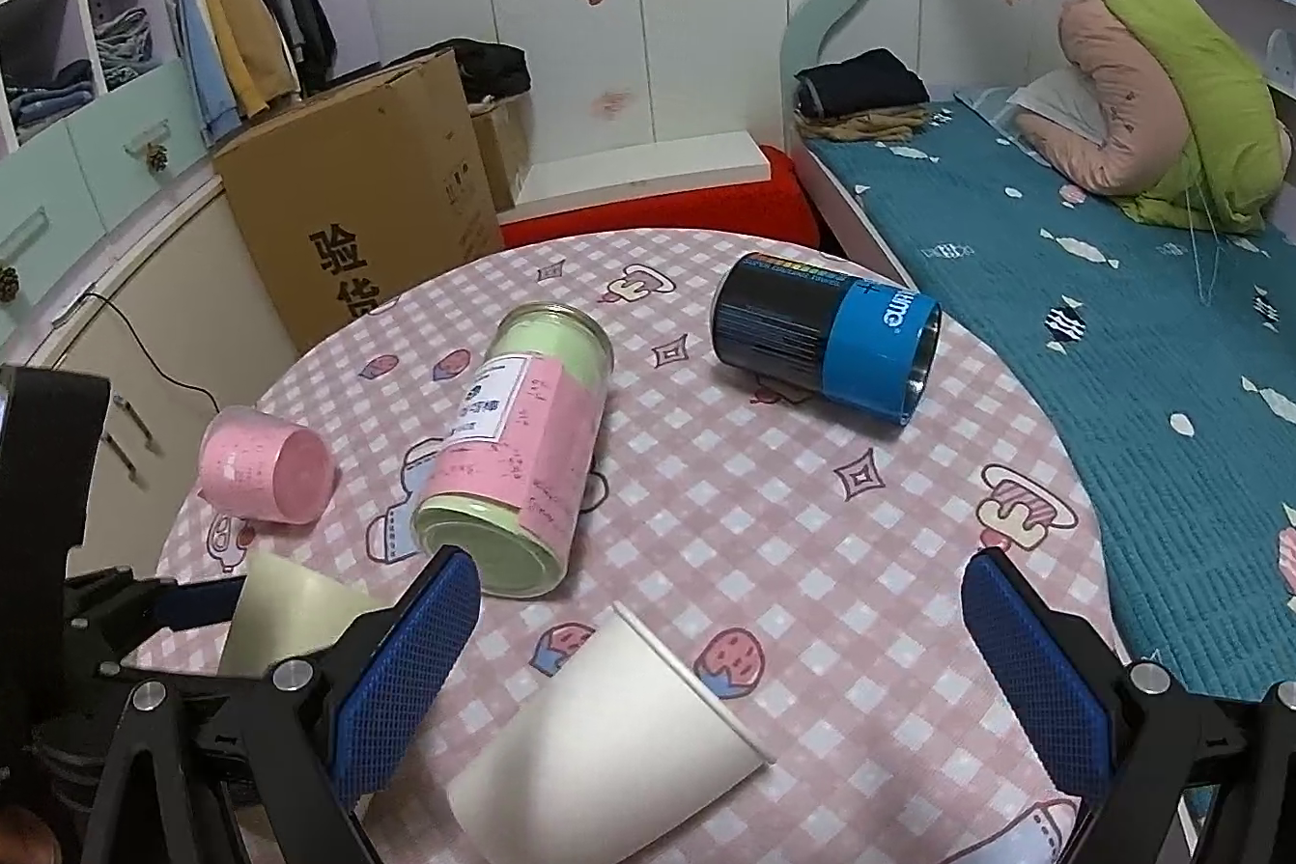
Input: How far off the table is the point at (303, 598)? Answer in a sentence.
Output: Its height is 7.8 centimeters.
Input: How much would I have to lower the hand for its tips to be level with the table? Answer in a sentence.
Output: The tips are 11.3 centimeters up.
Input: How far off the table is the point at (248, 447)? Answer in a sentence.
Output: Its height is 5.6 centimeters.
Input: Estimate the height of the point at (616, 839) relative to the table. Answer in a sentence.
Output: Its height is 3.9 centimeters.
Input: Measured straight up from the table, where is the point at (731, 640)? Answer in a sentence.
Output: Its height is 0.0 centimeters.
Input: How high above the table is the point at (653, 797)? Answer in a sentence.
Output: Its height is 4.9 centimeters.
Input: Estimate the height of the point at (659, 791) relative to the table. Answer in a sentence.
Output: It's 5.0 centimeters up.
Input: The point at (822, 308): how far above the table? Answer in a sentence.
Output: It's 6.0 centimeters up.
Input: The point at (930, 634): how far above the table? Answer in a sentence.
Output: It's 0.0 centimeters up.
